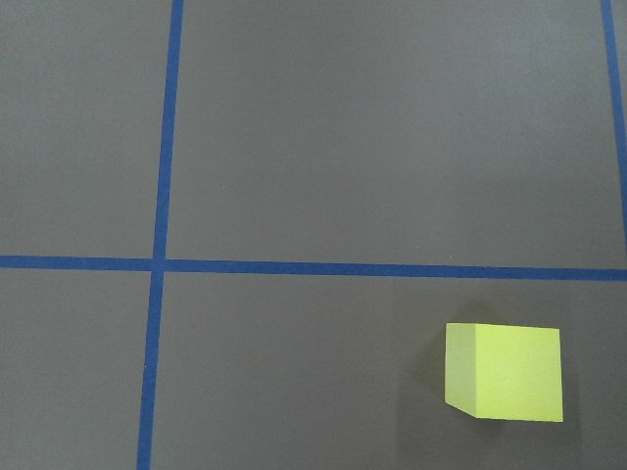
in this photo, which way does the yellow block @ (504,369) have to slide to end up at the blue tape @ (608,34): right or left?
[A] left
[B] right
B
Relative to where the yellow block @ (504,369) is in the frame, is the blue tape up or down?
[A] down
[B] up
B
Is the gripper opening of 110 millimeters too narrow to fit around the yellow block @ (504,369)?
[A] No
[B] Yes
A
